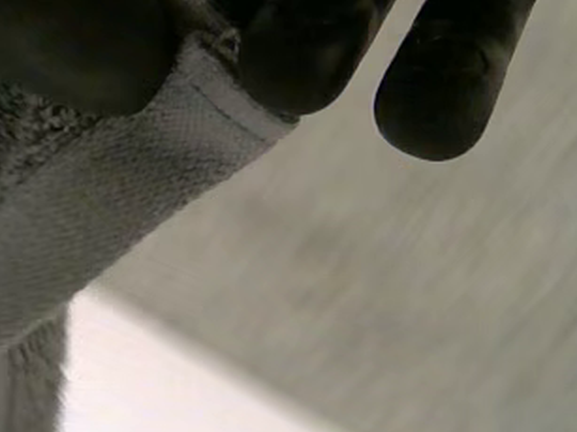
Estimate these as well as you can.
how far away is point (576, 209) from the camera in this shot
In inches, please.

26.3 inches

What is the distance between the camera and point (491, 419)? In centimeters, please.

71.8 centimeters

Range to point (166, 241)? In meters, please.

0.720 meters

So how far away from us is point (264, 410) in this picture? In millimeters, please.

709 millimeters

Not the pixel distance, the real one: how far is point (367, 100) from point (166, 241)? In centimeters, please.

23.4 centimeters

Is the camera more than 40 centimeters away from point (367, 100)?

Yes

